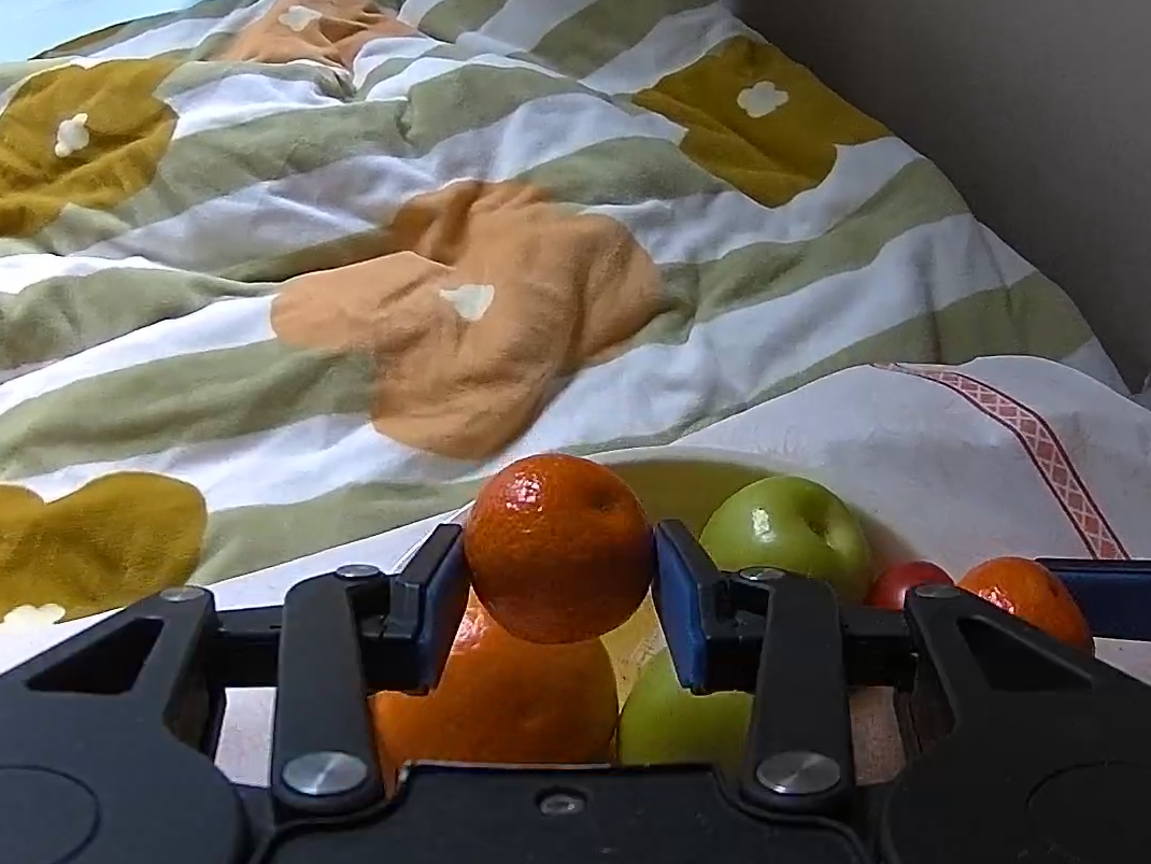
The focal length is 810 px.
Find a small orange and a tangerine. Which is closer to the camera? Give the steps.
Small orange: pixel (559, 538), depth: about 13.4 cm
Tangerine: pixel (511, 698), depth: about 17.7 cm
Comparison: 13.4 < 17.7
Closer to the camera: small orange
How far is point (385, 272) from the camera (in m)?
0.609
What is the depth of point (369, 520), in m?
0.468
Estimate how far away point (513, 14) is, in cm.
88.8
